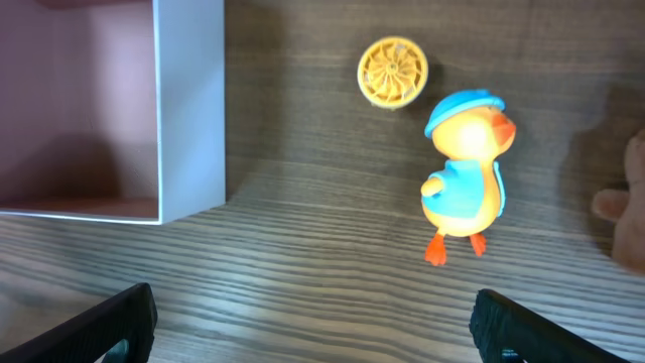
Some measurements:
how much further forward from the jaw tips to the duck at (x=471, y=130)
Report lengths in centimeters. Roughly 13.7 centimeters ahead of the tips.
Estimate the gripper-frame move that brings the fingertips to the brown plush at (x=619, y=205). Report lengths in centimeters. It's 21.3 centimeters to the right, 4.1 centimeters down and 13.3 centimeters forward in the gripper's frame.
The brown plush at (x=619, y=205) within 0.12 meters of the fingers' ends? no
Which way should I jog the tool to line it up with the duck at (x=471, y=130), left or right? Easy: right.
